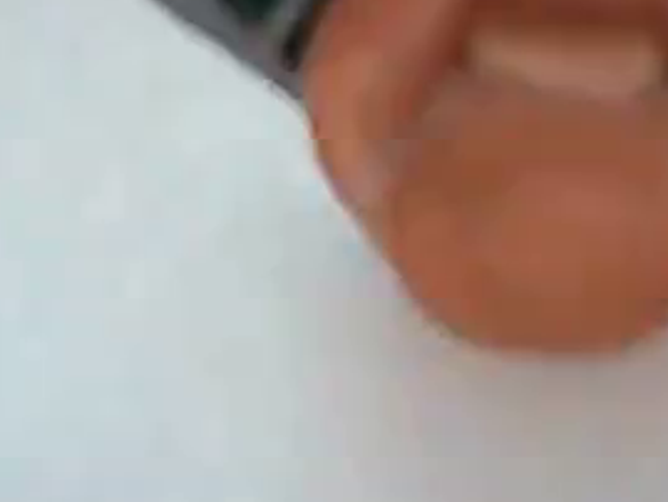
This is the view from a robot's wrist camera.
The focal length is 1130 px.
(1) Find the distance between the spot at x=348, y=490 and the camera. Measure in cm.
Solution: Its depth is about 13.3 centimetres.
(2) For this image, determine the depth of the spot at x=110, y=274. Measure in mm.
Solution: That's 110 millimetres.
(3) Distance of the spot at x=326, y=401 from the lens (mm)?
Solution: It's roughly 123 millimetres from the lens.
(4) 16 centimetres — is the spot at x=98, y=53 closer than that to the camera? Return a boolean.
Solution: true
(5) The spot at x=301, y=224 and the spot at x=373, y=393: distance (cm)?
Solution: Straight line: 2.4 centimetres.
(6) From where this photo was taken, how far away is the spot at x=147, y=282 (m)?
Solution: Looks like 0.110 metres.
